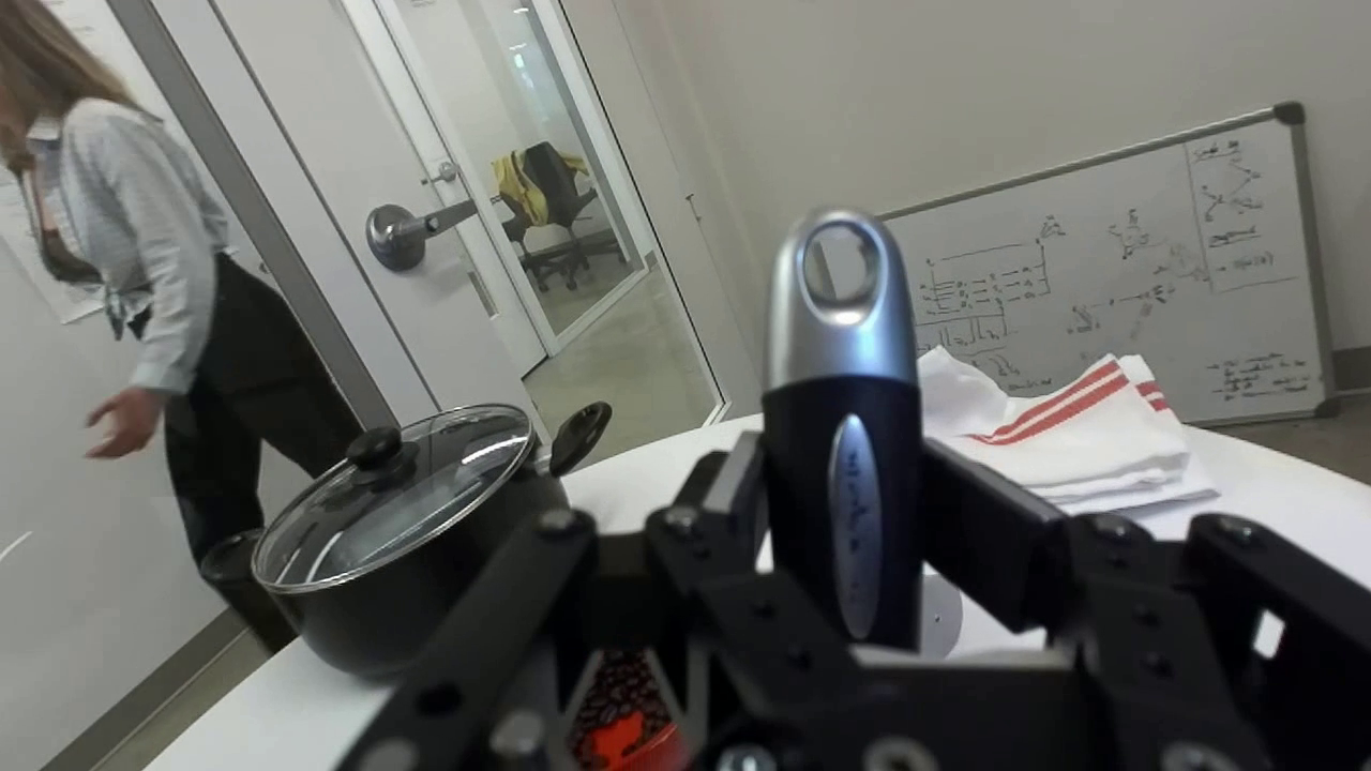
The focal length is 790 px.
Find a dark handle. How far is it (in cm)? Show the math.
Position in the image: (583, 429)
Opposite edges: (548, 468), (606, 404)
Size in pixels = sqrt((606 - 548)^2 + (468 - 404)^2) = 86 px
Physical size: about 7.2 cm
Depth = focal length * physical size / size in pixels = 790 * 7.2 / 86 = 66.1 cm
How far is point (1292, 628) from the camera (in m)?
0.10
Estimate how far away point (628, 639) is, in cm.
12.5
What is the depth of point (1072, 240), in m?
1.77
